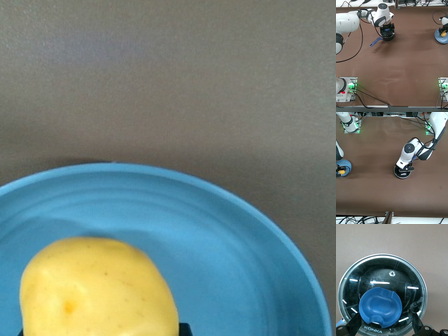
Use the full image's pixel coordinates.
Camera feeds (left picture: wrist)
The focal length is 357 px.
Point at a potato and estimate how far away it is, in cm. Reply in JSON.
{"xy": [98, 329], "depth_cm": 12.0}
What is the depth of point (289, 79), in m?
0.146
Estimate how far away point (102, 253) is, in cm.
13.3
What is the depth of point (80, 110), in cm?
14.8
